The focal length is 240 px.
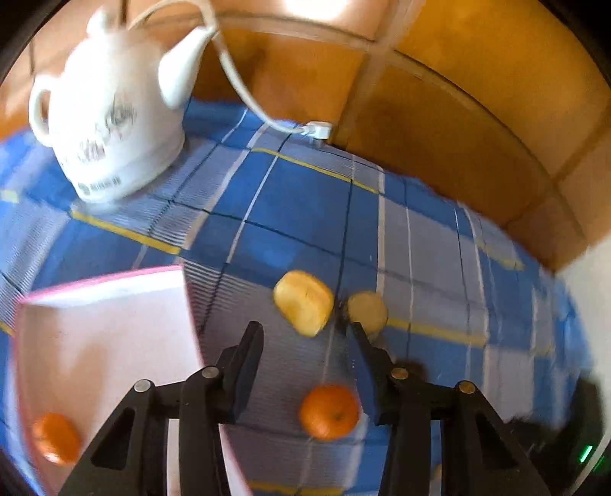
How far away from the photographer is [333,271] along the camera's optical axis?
0.206m

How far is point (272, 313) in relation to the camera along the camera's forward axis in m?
0.175

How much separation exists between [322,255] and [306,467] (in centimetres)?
18.0

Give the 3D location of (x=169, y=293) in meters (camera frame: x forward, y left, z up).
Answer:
(0.150, 0.098, -0.020)

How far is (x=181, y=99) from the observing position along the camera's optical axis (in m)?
0.150

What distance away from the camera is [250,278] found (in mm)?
181

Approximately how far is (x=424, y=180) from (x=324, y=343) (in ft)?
1.020

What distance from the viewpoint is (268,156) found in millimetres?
252

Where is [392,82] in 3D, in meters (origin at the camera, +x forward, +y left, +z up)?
(0.211, -0.111, 0.232)

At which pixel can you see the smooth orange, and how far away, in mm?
(329, 411), 123 mm

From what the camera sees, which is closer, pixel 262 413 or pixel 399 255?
pixel 262 413

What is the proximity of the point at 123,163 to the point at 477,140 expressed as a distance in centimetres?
43.6

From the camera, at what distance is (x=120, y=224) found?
171 millimetres

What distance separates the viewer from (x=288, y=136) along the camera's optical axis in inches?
11.07

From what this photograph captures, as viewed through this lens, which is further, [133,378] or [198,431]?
[133,378]

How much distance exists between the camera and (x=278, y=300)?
0.172 metres

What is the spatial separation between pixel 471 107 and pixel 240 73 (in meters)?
0.315

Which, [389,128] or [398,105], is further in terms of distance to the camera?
[389,128]
